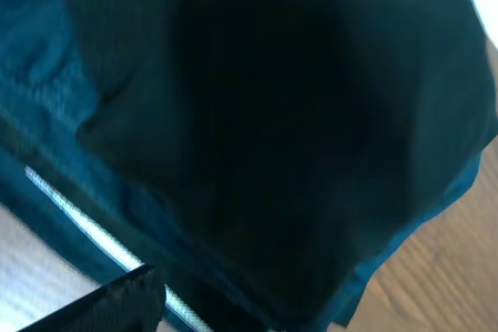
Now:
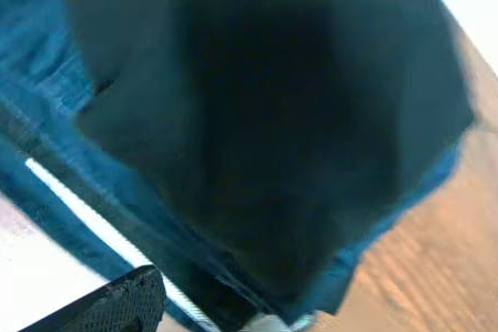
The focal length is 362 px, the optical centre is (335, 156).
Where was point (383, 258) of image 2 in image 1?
[394, 267]
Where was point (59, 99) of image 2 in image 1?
[59, 107]
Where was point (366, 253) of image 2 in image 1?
[381, 267]
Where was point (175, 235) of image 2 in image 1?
[183, 252]
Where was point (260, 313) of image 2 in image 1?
[269, 331]
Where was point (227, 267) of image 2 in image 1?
[238, 285]
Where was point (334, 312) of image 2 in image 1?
[345, 324]
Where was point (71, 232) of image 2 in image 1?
[73, 243]
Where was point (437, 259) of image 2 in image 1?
[449, 268]
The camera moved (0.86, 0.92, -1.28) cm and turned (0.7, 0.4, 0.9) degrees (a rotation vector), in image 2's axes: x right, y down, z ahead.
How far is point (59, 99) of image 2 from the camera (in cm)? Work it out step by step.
Same point in image 1: (59, 107)
Lens distortion: small
With the camera's turn undone = (59, 107) rotated by (-0.7, -0.4, -0.9) degrees = (55, 116)
Parallax in y = 116 - 99 = 17 px
Pixels from centre = 116 - 156 = -40 px
Depth = (focal length × move down - pixels from centre × move ahead) / parallax = (362 × 0.92 - (-40) × (-1.28)) / 17 = (333.04 - 51.2) / 17 = 281.84 / 17 = 16.6 cm
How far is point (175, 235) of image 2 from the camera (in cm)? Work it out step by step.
Same point in image 1: (183, 252)
Lens distortion: small
With the camera's turn undone = (183, 252) rotated by (-0.7, -0.4, -0.9) degrees = (181, 259)
Parallax in y = 259 - 235 = 24 px
Pixels from centre = 259 - 156 = 103 px
Depth = (focal length × move down - pixels from centre × move ahead) / parallax = (362 × 0.92 - 103 × (-1.28)) / 24 = (333.04 - (-131.84)) / 24 = 464.88 / 24 = 19.4 cm
